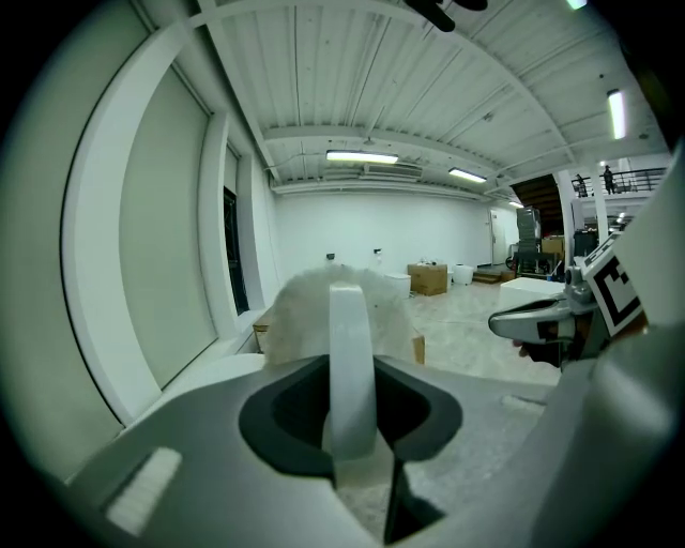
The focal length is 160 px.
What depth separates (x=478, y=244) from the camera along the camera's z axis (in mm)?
4246

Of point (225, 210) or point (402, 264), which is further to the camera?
point (402, 264)

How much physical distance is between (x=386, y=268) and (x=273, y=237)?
2546 mm

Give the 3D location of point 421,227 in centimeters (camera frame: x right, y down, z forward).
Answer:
(198.5, -129.4, 378.8)

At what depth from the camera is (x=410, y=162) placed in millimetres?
2679

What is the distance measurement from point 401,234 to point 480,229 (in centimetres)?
307.8

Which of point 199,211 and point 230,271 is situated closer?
point 199,211

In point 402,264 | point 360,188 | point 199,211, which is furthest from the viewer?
point 402,264

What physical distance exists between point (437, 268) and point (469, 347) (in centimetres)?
216.2

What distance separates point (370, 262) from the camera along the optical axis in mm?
3660

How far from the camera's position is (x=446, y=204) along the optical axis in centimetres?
387.2

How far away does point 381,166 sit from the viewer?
8.855ft

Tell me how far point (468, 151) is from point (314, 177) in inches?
126.13

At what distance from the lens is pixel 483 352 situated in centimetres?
119.9

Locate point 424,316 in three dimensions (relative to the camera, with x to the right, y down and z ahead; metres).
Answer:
(1.236, 0.578, 2.281)

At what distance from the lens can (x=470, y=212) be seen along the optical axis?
4069mm

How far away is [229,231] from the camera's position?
1765 millimetres

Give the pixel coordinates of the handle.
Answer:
[350,360]
